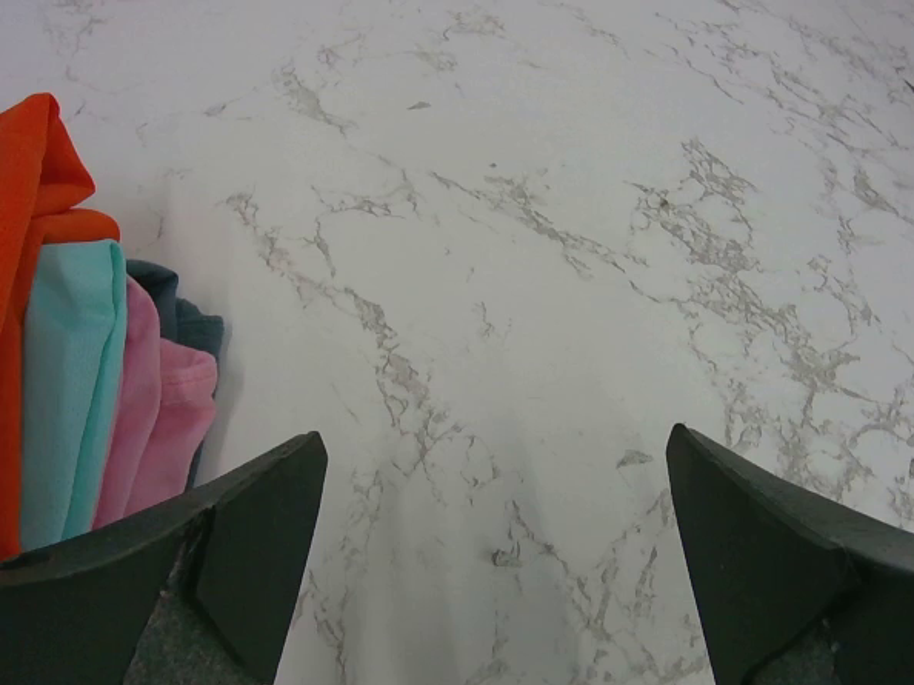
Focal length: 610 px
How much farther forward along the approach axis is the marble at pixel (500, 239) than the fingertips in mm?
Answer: The marble at pixel (500, 239) is 150 millimeters ahead.
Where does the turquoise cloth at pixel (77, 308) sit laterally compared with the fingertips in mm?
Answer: That's 119 millimeters left.
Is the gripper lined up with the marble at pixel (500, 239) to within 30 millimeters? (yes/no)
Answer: no
